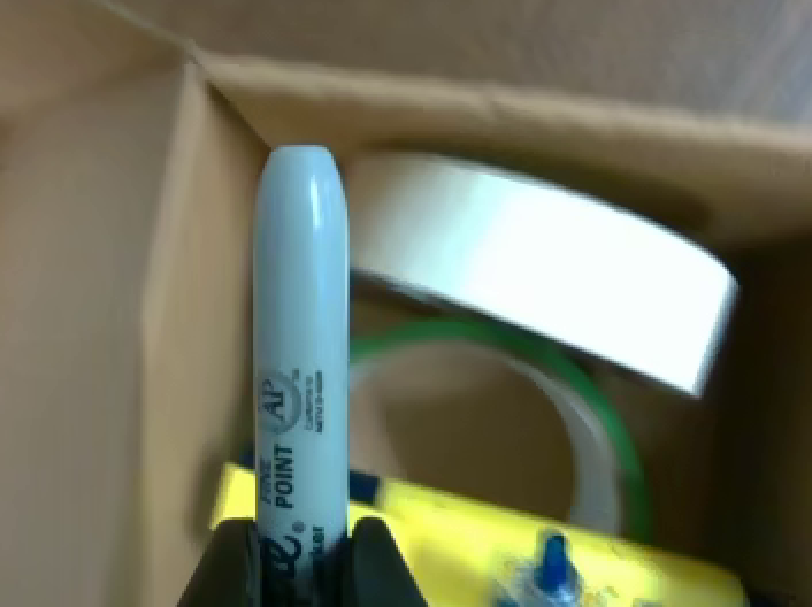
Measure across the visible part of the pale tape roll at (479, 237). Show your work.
Real size ≈ 2.6 cm
Edge pixels: (508, 322), (556, 187)
Size in pixels = √((556 - 508)² + (322 - 187)²) = 143 px
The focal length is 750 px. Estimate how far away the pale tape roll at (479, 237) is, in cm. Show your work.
Distance = focal length × real size / size in pixels = 750 × 2.6 / 143 = 13.6 cm
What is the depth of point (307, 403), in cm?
8.5
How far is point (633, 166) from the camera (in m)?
0.143
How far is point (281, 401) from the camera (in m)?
0.085
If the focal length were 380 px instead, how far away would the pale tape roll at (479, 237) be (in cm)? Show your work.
Distance = focal length × real size / size in pixels = 380 × 2.6 / 143 = 6.9 cm
